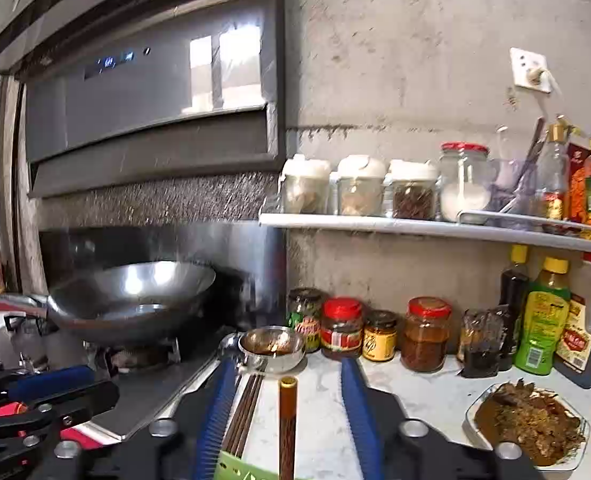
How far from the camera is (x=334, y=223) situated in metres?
0.521

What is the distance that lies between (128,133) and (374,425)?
2.694 ft

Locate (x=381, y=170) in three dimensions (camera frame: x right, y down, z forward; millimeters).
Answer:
(140, -117, 522)

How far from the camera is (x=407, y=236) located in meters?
0.620

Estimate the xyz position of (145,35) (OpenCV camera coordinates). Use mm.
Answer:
(-349, -508, 622)

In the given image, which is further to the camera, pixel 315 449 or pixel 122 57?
pixel 122 57

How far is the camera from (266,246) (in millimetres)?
700

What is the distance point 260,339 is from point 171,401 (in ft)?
0.692

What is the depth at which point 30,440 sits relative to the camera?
0.080m

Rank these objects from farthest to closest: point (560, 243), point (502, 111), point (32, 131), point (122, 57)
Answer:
point (32, 131) → point (122, 57) → point (502, 111) → point (560, 243)

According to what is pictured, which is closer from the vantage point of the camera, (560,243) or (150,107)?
(560,243)

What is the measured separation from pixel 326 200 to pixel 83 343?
24.85 inches

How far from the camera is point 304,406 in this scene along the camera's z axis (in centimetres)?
48.1

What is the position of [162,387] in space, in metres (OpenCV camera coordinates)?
(-0.234, 0.252, 0.497)

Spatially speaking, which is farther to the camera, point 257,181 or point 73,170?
point 73,170

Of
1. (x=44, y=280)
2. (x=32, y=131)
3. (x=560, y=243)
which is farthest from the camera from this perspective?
(x=44, y=280)

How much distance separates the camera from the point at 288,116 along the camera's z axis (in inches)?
25.37

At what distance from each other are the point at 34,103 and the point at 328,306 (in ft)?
3.639

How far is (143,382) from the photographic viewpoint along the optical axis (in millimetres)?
506

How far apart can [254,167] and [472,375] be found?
59.1 cm

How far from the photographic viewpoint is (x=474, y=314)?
0.548 m

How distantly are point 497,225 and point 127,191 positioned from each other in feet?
2.755

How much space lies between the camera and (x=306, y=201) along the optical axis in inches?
22.38
